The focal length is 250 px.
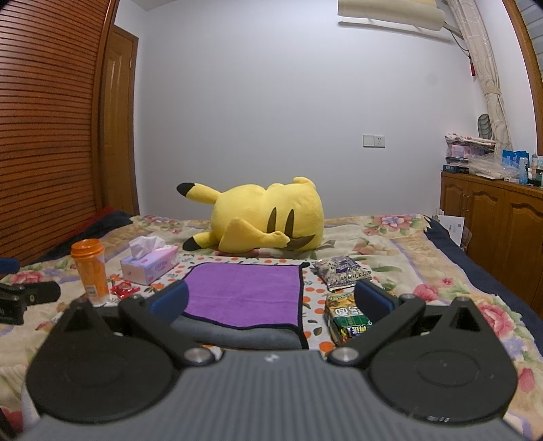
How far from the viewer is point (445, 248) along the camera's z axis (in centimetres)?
75.2

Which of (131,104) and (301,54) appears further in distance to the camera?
(131,104)

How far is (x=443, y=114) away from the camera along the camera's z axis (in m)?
1.522

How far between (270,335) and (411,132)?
1.848 m

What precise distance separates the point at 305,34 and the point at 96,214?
6.174 feet

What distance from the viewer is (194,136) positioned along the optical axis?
1850 mm

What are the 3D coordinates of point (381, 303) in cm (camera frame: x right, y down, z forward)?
(4.6, 3.4, 9.5)

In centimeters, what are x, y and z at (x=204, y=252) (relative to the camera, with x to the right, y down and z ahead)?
(-23.1, 10.0, 82.6)

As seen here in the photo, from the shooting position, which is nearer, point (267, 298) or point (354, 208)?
point (267, 298)

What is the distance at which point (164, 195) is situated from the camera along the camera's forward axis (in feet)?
6.564

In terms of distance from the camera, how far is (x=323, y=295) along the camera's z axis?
513mm

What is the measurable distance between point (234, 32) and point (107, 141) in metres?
1.333

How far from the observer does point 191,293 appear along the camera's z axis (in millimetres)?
520

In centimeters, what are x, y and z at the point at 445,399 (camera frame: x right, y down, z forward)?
(3.6, 3.7, 3.3)

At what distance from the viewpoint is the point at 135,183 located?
1962 millimetres

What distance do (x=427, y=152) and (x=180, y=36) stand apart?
2.291 meters

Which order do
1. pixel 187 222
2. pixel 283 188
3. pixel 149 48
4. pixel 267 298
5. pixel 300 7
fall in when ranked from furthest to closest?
pixel 149 48 → pixel 300 7 → pixel 187 222 → pixel 283 188 → pixel 267 298

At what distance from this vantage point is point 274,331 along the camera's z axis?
36.8cm

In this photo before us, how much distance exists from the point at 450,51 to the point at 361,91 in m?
1.033

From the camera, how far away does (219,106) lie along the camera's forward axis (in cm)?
176.9

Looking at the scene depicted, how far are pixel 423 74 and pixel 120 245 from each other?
2273mm

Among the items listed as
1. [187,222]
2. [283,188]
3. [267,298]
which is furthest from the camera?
[187,222]

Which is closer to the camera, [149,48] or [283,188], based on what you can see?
[283,188]
